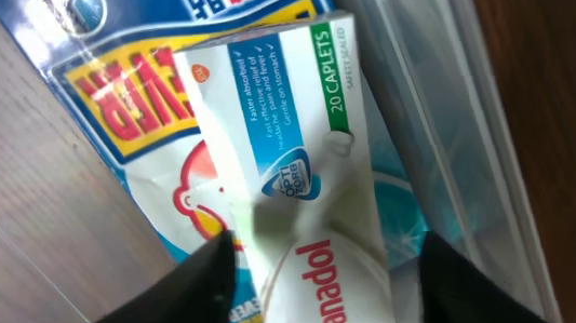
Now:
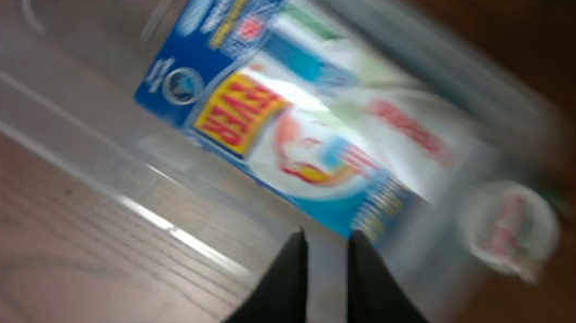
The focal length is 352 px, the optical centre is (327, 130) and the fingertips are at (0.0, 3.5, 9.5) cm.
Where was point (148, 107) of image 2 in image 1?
out of view
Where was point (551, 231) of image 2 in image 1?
out of view
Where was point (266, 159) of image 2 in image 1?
[157, 174]
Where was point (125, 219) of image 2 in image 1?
out of view
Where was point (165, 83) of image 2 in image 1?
out of view
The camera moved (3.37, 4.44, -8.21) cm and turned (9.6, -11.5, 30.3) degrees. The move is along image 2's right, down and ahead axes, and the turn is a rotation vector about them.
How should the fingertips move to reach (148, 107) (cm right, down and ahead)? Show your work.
Match in image 1: out of view, so can't triangulate
Depth by eye ≈ 21.0 cm
Right of the camera = (x - centre x) · depth / focal length = (148 - 327) · 21.0 / 352 = -10.7 cm
Down from the camera = (y - centre y) · depth / focal length = (107 - 130) · 21.0 / 352 = -1.4 cm
Offset = (right, down, depth) - fingertips = (-10.7, -1.4, 21.0) - (0.0, 3.5, 9.5) = (-10.7, -4.9, 11.5) cm
Between the fingers? no
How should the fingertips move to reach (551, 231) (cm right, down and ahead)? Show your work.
Match in image 1: out of view, so can't triangulate
Depth by eye ≈ 23.3 cm
Right of the camera ≈ 15.0 cm
Down from the camera ≈ 6.8 cm
Offset = (right, down, depth) - fingertips = (15.0, 6.8, 23.3) - (0.0, 3.5, 9.5) = (15.0, 3.3, 13.8) cm
Between the fingers? no
